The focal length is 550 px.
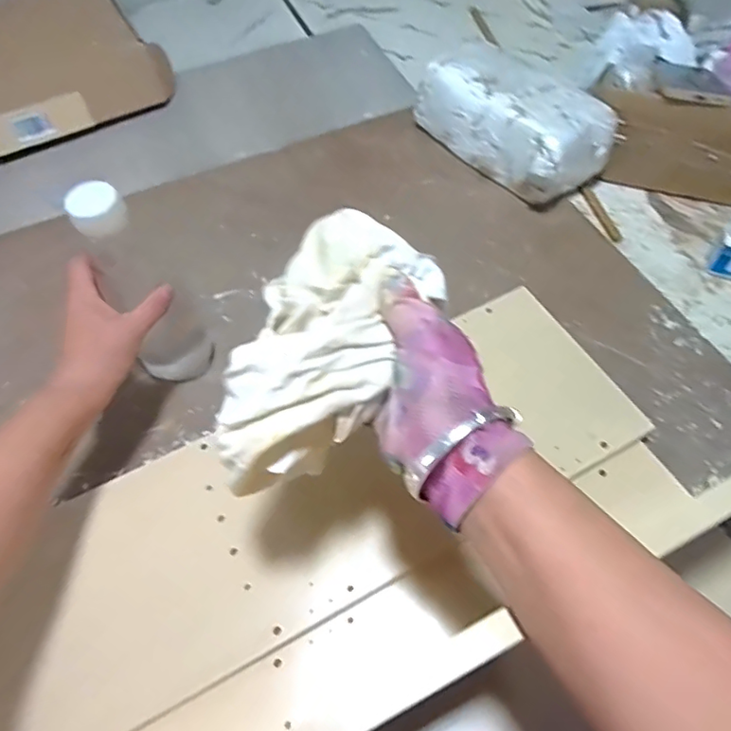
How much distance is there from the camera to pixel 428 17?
3.371 feet

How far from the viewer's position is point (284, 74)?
91.3 cm

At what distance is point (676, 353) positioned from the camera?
1.918 ft

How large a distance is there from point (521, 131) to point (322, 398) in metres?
0.516

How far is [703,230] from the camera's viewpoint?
0.705m

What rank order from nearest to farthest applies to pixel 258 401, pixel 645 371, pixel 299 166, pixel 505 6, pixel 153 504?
pixel 258 401
pixel 153 504
pixel 645 371
pixel 299 166
pixel 505 6

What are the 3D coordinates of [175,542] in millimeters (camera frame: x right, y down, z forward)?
(-163, 152, 474)

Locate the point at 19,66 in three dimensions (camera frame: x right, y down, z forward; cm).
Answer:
(-50.6, -43.7, 80.8)

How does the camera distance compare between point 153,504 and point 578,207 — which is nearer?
point 153,504

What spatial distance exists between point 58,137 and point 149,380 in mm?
495

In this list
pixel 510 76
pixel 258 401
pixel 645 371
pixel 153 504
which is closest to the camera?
pixel 258 401

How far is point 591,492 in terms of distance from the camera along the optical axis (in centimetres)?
49.5

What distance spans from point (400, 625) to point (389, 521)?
0.081 metres

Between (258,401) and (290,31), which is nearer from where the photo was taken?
(258,401)

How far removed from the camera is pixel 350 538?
462 mm

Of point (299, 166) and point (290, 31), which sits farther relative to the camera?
point (290, 31)

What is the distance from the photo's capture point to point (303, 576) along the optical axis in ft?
1.483

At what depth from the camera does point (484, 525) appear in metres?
0.248

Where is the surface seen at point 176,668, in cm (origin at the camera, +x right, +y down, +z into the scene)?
(-14.6, 23.4, 42.6)

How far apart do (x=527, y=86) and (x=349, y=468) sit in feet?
1.709

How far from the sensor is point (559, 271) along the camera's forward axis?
26.12 inches

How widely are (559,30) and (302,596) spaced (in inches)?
39.68

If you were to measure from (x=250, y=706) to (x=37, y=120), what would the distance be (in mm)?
845
